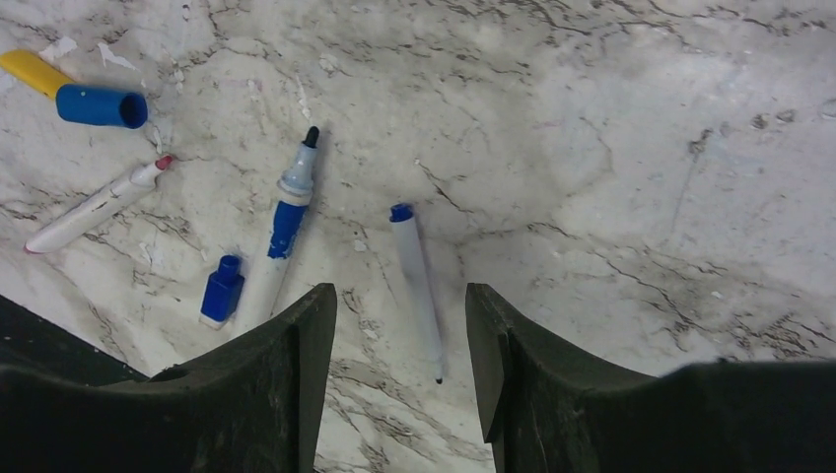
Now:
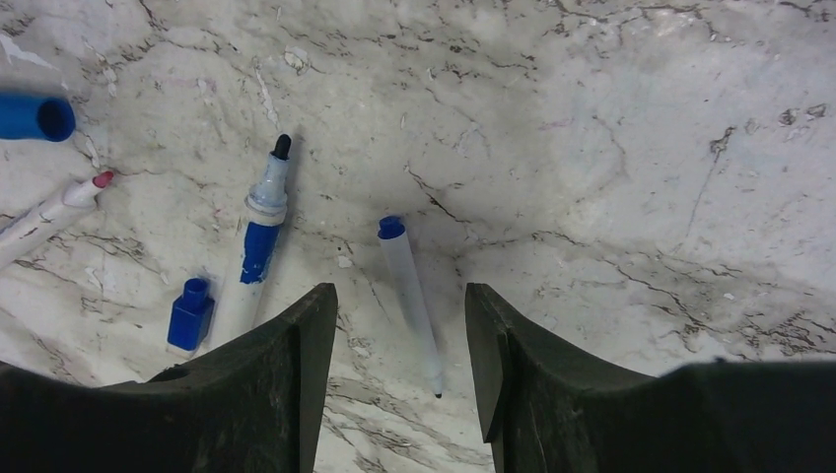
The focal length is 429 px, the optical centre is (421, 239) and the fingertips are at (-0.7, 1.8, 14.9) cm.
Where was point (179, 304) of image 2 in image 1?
[214, 277]
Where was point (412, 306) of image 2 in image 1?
[418, 291]
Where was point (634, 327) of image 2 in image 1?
[625, 322]
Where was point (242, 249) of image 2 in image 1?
[271, 226]
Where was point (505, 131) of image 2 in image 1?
[503, 129]
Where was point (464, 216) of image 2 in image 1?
[467, 206]
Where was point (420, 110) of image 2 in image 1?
[430, 109]
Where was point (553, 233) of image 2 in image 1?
[547, 224]
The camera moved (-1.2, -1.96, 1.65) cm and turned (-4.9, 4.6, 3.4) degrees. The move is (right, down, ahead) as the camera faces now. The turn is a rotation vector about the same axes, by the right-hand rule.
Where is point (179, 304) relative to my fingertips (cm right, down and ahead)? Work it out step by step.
In image 1: (214, 277)
Lens distortion: small
Corrected for the turn = (214, 277) rotated by (4.9, -4.6, -3.4) degrees = (173, 255)
Shift in y = 255 - 304 = -49 px
Pixels from centre = 255 - 239 = 16 px
Depth = (focal length × move down - pixels from centre × move ahead) / shift = (429 × (-1.96) - 16 × 1.65) / (-49) = (-840.84 - 26.4) / (-49) = -867.24 / (-49) = 17.7 cm
Right of the camera = (x - centre x) × depth / focal length = (179 - 421) × 17.7 / 429 = -10.0 cm
Down from the camera = (y - centre y) × depth / focal length = (304 - 239) × 17.7 / 429 = 2.7 cm
From the fingertips = (right, down, depth) - fingertips = (-10.0, 2.7, 17.7) - (-0.7, 1.8, 14.9) = (-9.3, 0.9, 2.8) cm
Between the fingers? no
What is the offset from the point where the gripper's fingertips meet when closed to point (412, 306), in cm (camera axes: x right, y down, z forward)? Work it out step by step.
In image 1: (418, 291)
Lens distortion: small
Corrected for the turn = (418, 291) rotated by (4.9, -4.6, -3.4) degrees = (386, 255)
Shift in y = 255 - 306 = -51 px
Pixels from centre = 255 - 239 = 16 px
Depth = (focal length × move down - pixels from centre × move ahead) / shift = (429 × (-1.96) - 16 × 1.65) / (-51) = (-840.84 - 26.4) / (-51) = -867.24 / (-51) = 17.0 cm
Right of the camera = (x - centre x) × depth / focal length = (412 - 421) × 17.0 / 429 = -0.4 cm
Down from the camera = (y - centre y) × depth / focal length = (306 - 239) × 17.0 / 429 = 2.7 cm
From the fingertips = (right, down, depth) - fingertips = (-0.4, 2.7, 17.0) - (-0.7, 1.8, 14.9) = (0.3, 0.9, 2.1) cm
Between the fingers? no
